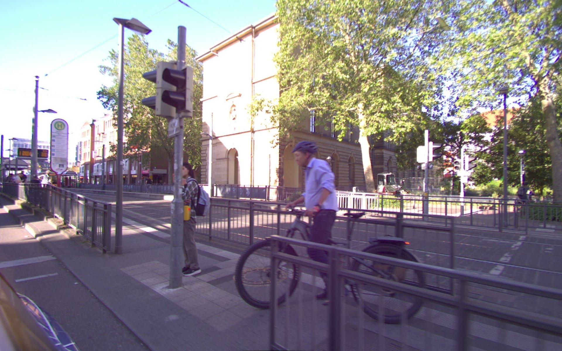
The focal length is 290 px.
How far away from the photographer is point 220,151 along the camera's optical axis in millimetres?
31093

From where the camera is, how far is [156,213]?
1285cm

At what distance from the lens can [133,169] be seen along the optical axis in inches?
2310

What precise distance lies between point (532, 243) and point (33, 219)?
14.6 metres

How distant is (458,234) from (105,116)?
272 feet

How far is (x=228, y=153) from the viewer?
30.1m

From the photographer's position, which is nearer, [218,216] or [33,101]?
[218,216]

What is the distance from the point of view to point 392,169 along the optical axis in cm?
4261

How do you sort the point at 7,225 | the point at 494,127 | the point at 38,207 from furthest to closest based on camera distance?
the point at 494,127 → the point at 38,207 → the point at 7,225

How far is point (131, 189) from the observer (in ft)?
110

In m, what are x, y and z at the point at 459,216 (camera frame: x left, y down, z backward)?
(-1.97, 0.44, -3.14)

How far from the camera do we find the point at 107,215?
9.69 m

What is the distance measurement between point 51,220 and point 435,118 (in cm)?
2376

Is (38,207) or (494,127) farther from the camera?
(494,127)

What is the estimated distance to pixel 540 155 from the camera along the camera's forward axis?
2514cm

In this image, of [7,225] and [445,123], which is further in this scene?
[445,123]

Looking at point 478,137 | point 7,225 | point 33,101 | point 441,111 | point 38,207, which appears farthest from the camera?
point 478,137

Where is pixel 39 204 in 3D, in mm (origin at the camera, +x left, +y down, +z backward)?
(9026, 1113, -11130)

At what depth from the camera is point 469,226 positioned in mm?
9361

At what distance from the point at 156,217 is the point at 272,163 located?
50.8 ft

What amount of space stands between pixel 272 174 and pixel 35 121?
1640 cm

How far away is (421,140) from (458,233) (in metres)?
22.3

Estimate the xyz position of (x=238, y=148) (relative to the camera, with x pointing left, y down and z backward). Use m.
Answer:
(3.74, -2.50, -28.90)
